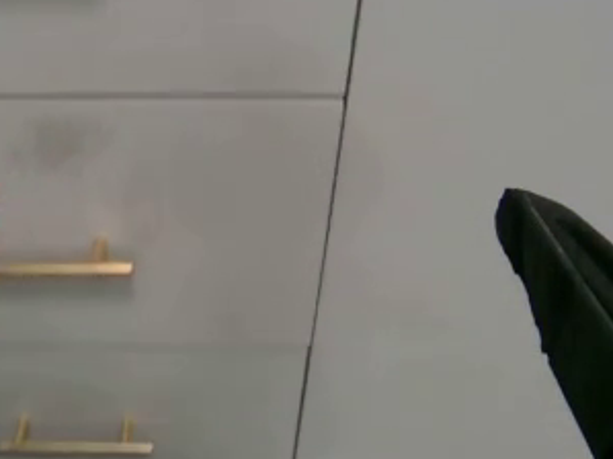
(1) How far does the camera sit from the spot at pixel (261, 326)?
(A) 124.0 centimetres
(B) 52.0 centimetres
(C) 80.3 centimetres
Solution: (B) 52.0 centimetres
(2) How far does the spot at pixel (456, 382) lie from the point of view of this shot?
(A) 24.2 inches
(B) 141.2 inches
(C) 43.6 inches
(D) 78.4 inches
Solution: (A) 24.2 inches
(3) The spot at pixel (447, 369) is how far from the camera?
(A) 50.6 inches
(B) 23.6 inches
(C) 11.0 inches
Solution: (B) 23.6 inches
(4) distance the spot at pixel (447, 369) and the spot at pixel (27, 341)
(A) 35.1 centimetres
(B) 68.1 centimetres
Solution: (A) 35.1 centimetres
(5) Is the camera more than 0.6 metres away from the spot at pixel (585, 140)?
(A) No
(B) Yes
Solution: (A) No
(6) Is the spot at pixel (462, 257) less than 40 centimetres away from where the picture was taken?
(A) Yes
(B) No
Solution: (B) No
